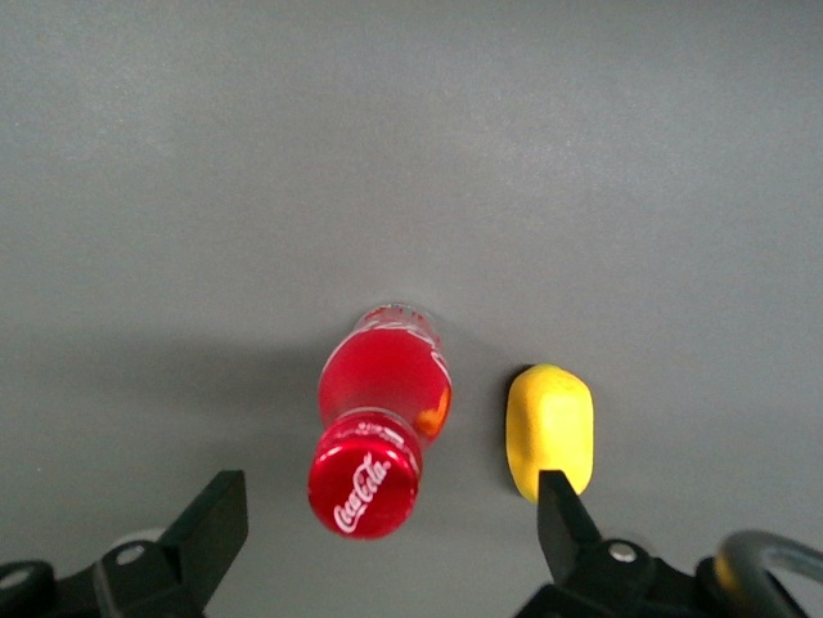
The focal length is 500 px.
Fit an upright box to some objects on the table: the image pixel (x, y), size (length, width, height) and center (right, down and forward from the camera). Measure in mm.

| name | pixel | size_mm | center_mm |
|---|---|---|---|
| red coca-cola bottle | [385, 394] | [44, 41, 186] | [-9, 22, 207] |

